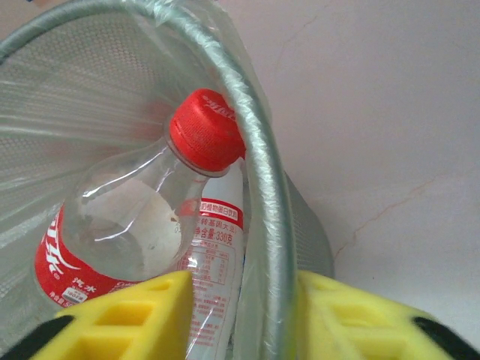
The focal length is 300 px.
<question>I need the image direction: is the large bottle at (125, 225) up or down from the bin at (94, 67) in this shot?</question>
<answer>down</answer>
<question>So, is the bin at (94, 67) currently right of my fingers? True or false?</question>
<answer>false</answer>
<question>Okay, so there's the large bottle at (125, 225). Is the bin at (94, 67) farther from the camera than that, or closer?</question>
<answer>farther</answer>
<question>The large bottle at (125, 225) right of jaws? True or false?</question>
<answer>false</answer>
